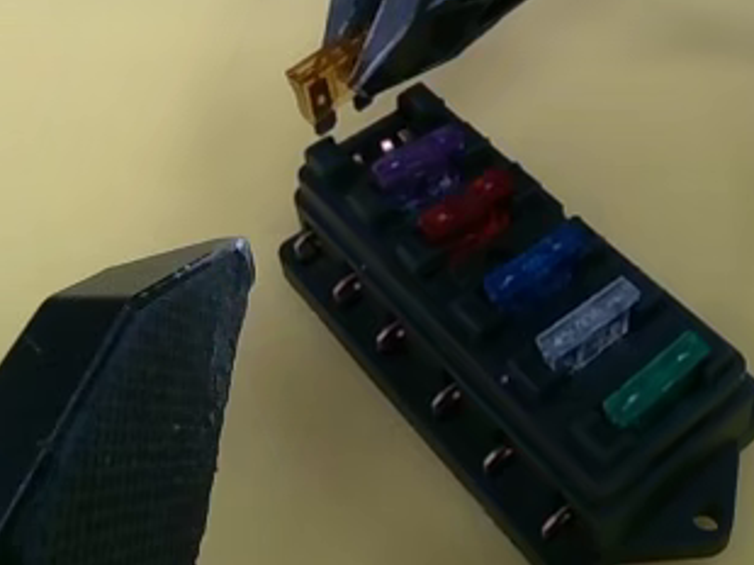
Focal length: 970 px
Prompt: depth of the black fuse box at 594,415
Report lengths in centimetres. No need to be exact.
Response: approximately 15 cm

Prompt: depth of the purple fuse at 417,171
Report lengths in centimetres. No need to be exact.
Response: approximately 18 cm

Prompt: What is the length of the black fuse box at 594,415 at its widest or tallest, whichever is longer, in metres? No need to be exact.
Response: approximately 0.10 m

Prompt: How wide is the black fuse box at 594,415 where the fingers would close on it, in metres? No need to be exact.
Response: approximately 0.05 m

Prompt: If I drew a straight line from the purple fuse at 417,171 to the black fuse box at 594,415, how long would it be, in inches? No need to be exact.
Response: approximately 2 in

